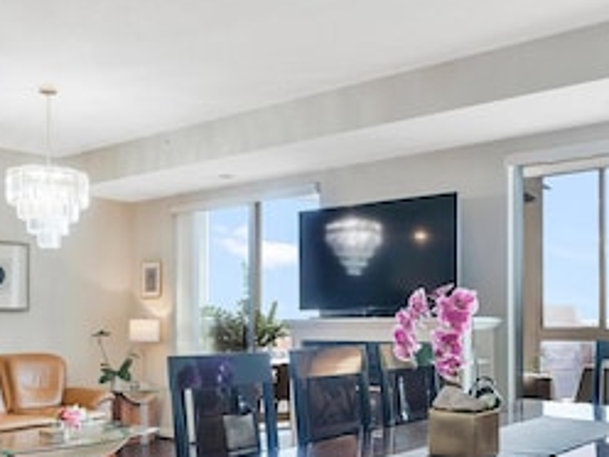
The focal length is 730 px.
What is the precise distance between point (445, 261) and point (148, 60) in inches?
91.6

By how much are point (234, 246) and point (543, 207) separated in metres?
2.80

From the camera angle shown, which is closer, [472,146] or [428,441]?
[428,441]

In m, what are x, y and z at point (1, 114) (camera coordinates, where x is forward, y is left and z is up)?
(5.35, 2.21, 0.81)

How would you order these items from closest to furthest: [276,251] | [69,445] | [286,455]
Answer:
[286,455], [69,445], [276,251]

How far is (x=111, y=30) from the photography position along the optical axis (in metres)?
3.82

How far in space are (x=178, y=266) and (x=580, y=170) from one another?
12.1ft

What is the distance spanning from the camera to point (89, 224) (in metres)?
7.04

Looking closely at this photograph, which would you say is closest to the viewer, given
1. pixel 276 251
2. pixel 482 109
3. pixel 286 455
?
pixel 286 455

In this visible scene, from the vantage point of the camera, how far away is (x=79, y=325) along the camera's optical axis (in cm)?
686

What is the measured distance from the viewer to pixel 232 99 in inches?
200

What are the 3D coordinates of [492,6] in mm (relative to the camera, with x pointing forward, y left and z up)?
(3633, -879, 1027)

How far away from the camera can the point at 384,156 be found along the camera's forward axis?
5.49 metres

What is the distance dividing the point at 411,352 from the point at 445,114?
254cm

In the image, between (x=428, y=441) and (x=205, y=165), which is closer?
(x=428, y=441)

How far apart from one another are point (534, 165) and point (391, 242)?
1092 mm

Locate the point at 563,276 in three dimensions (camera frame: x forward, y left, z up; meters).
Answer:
(5.29, -1.84, -0.36)

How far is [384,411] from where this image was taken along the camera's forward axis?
2.89 metres

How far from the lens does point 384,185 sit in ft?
18.4

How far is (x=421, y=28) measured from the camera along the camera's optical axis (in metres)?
3.90

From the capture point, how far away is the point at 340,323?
18.9 ft

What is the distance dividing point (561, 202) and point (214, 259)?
10.4 ft

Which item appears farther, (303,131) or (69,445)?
(303,131)
